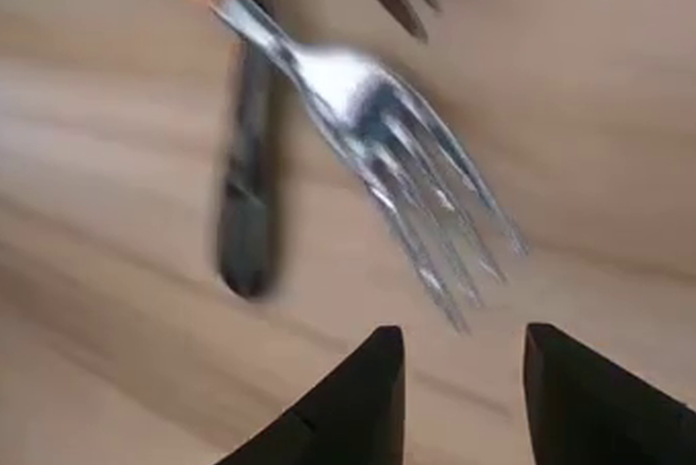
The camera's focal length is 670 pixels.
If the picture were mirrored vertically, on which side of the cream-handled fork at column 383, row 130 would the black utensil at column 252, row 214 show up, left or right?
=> Left.
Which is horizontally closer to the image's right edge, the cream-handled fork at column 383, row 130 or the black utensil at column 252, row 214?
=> The cream-handled fork.
